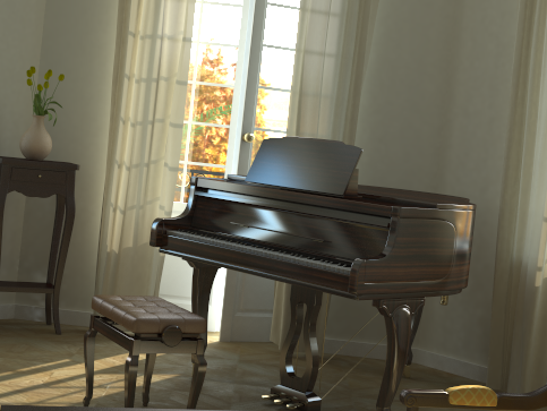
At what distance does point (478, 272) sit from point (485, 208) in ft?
1.37

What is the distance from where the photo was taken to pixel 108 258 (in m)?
6.71

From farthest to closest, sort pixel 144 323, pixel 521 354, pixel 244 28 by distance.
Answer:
pixel 244 28 → pixel 521 354 → pixel 144 323

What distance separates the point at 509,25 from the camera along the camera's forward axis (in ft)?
21.4

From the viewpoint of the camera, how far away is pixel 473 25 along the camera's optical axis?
6718 mm

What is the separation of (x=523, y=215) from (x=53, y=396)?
304 centimetres

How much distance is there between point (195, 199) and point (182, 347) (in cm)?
130

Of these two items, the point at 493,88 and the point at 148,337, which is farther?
the point at 493,88

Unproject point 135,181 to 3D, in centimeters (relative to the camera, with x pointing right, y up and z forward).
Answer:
(-93, 16, 672)

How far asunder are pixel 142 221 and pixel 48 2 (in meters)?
1.64

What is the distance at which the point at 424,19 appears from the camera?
6835 mm

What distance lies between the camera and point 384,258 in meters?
4.61

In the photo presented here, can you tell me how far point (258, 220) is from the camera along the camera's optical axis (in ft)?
17.5

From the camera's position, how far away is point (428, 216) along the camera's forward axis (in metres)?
4.81

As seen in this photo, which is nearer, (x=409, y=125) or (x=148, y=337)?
(x=148, y=337)

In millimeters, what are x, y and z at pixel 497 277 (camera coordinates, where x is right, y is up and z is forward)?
(1384, -445, 6275)

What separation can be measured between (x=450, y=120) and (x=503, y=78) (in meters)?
0.48

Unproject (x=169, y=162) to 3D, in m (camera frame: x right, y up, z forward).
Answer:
(-0.70, 0.29, 6.72)

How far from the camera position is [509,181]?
20.5ft

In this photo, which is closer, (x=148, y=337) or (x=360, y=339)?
(x=148, y=337)

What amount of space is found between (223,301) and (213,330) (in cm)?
42

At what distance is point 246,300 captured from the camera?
23.0ft

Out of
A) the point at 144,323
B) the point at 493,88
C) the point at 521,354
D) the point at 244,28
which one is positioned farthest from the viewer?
the point at 244,28
